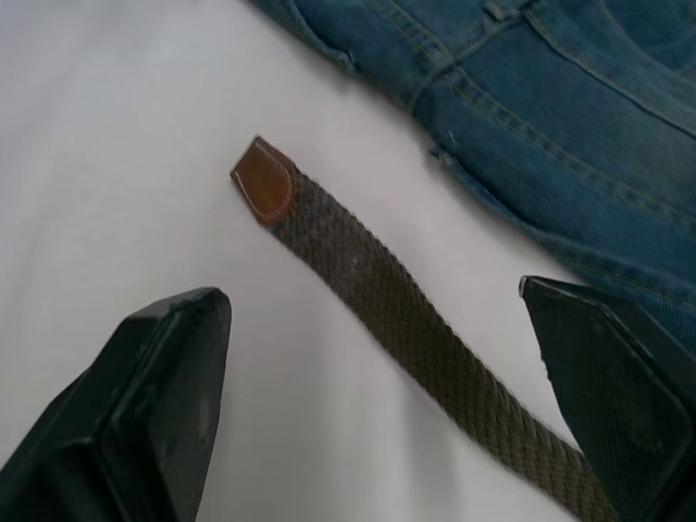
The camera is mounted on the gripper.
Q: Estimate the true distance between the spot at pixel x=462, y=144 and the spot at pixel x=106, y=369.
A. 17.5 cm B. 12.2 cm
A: A.
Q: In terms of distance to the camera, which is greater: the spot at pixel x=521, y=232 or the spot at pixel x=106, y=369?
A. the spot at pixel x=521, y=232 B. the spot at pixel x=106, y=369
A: A.
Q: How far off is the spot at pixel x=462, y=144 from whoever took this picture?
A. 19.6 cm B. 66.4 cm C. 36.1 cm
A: A.
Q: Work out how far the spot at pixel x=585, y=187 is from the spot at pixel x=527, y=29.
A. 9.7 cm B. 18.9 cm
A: A.
